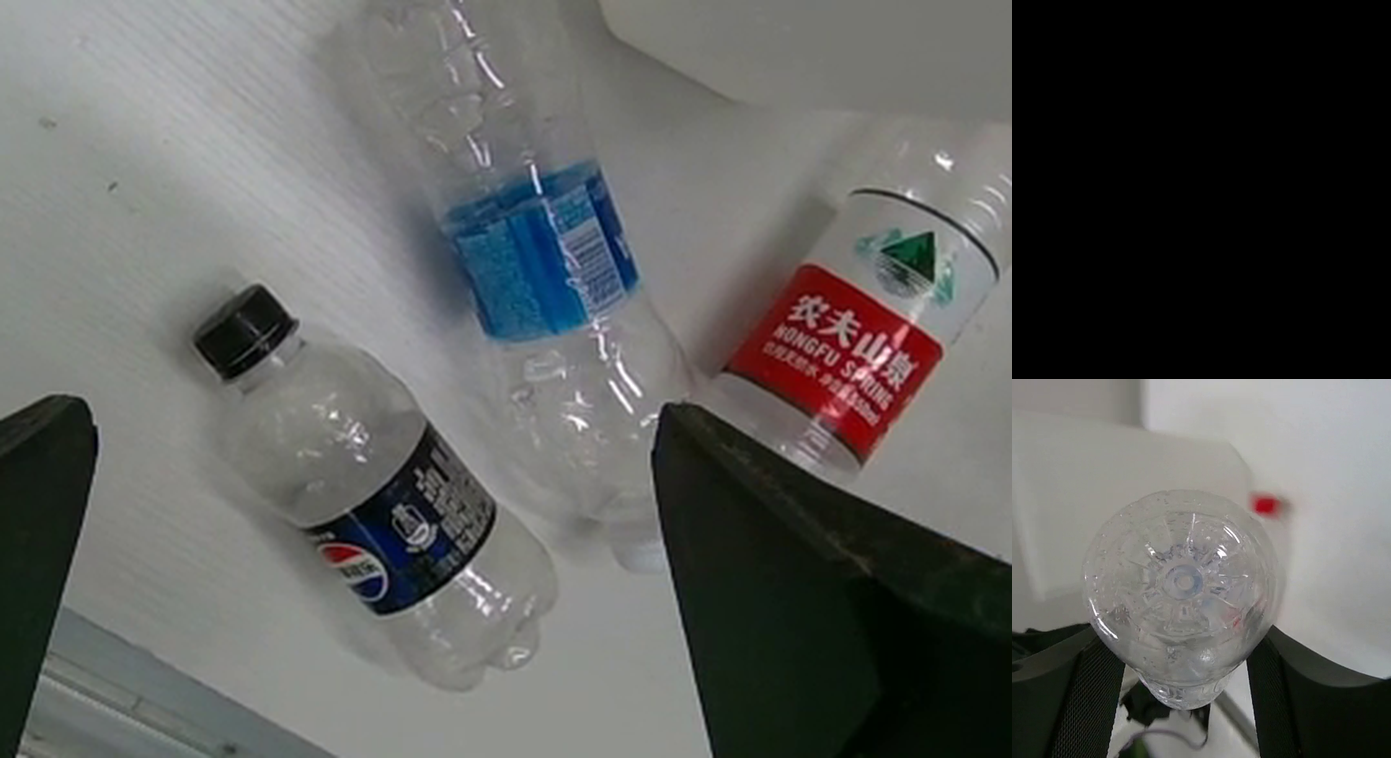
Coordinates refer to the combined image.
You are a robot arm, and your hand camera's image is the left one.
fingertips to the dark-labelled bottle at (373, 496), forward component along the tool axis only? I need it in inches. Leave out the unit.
3.0
